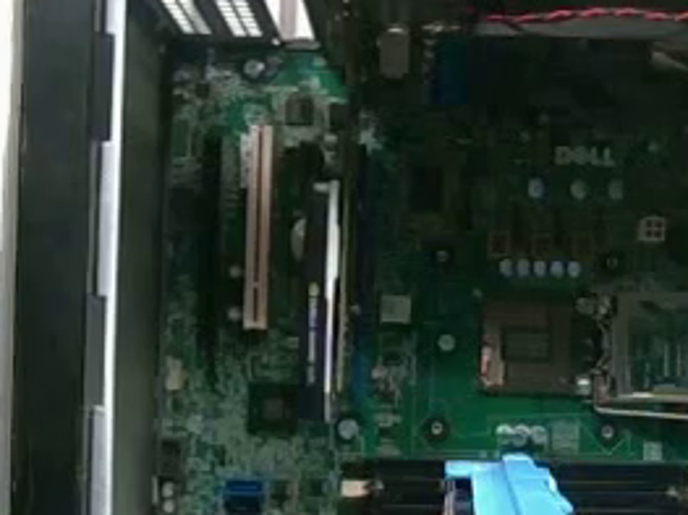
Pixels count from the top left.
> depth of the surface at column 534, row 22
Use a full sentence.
Looking through the camera, the surface at column 534, row 22 is about 31.6 cm away.
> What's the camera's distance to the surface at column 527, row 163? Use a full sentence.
From where the picture was taken, the surface at column 527, row 163 is about 45.3 cm away.
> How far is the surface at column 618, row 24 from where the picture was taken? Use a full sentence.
The z-distance from the camera to the surface at column 618, row 24 is 31.3 cm.
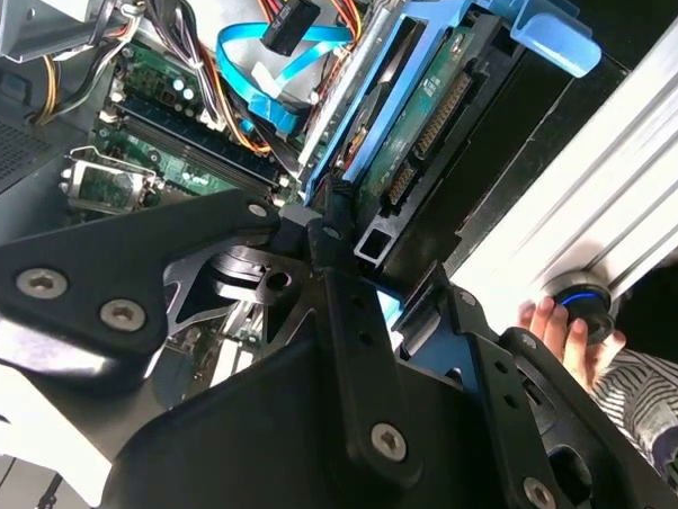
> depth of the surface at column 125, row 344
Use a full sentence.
Looking through the camera, the surface at column 125, row 344 is about 6.4 cm away.
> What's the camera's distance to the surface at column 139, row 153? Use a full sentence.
From where the picture was taken, the surface at column 139, row 153 is about 38.1 cm away.
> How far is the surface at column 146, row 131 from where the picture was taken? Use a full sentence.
The z-distance from the camera to the surface at column 146, row 131 is 36.2 cm.
